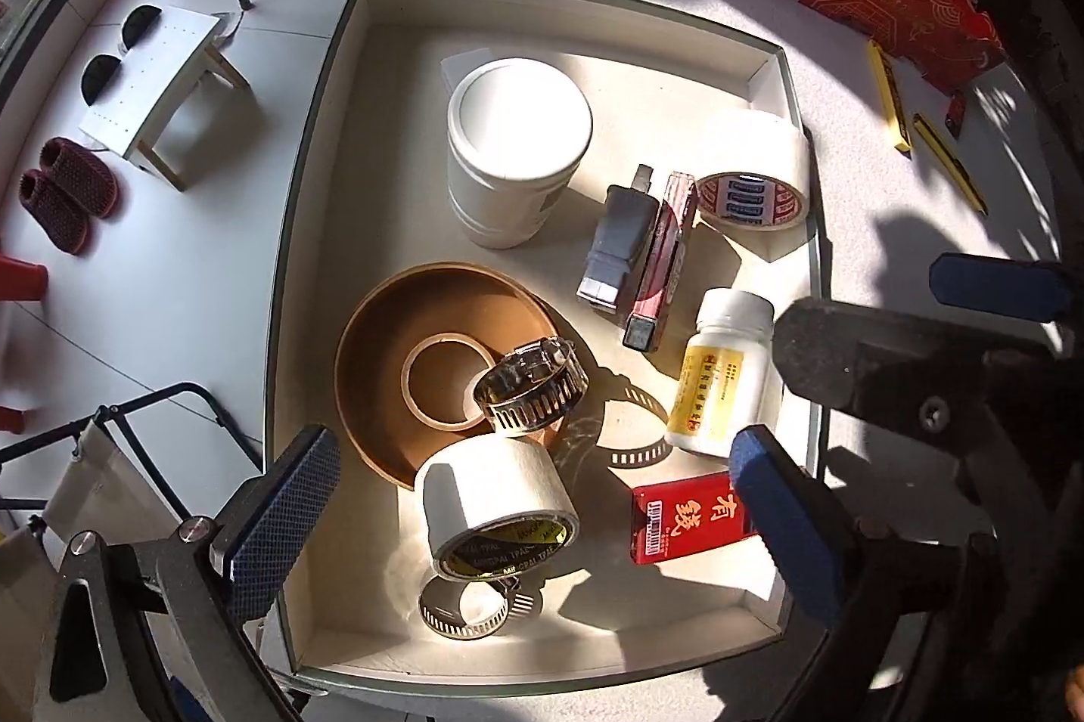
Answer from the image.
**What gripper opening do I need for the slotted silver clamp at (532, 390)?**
3.2 cm or so.

